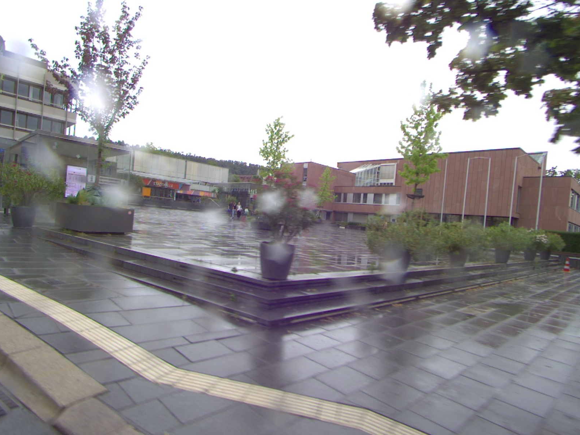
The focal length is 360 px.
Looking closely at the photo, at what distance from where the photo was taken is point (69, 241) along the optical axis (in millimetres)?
9074

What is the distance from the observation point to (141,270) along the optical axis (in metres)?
6.74

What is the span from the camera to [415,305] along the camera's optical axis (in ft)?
23.1

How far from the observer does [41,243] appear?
8.60 m

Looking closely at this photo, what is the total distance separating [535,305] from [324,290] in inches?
219

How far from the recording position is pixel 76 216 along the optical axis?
9777mm

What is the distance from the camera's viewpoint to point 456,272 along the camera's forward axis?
35.9 feet

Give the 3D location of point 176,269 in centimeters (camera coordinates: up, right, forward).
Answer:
(-95, -215, 677)

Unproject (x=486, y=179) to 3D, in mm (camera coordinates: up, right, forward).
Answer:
(3817, 20571, 37388)

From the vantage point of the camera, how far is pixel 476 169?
125ft

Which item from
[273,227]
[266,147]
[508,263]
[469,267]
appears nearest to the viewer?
[273,227]

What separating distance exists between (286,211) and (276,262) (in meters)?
0.80

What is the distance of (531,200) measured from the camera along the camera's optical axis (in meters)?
36.3

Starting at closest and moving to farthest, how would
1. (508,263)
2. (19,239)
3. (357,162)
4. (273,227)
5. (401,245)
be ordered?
(273,227)
(401,245)
(19,239)
(508,263)
(357,162)

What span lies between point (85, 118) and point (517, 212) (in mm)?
38517

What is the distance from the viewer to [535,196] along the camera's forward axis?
36.1m

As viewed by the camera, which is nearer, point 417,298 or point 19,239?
point 417,298

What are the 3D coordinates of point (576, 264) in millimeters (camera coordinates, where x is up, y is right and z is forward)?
(-2918, 18473, 22803)

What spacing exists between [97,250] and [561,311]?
10.5 metres

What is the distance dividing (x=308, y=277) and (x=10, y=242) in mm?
6995

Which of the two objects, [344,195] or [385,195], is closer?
[385,195]

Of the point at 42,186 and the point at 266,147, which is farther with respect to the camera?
the point at 266,147

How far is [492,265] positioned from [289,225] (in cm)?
1090
